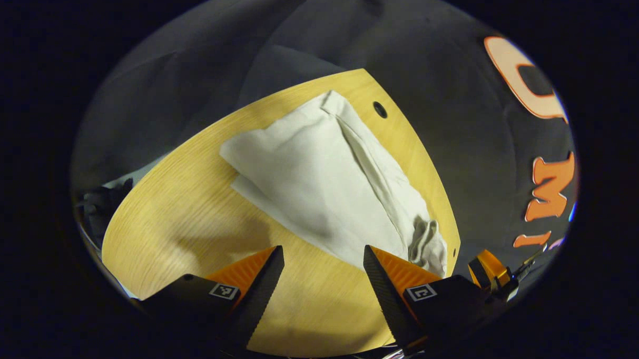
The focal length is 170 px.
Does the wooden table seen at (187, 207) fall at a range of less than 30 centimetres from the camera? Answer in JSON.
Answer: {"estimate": true}
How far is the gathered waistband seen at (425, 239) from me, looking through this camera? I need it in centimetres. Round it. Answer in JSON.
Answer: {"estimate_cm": 31}
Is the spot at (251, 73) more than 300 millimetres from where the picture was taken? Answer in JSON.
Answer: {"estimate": true}
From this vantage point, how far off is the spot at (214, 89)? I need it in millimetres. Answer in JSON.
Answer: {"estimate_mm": 376}
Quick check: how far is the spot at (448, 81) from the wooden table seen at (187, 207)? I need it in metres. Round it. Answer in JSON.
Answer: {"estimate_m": 0.61}
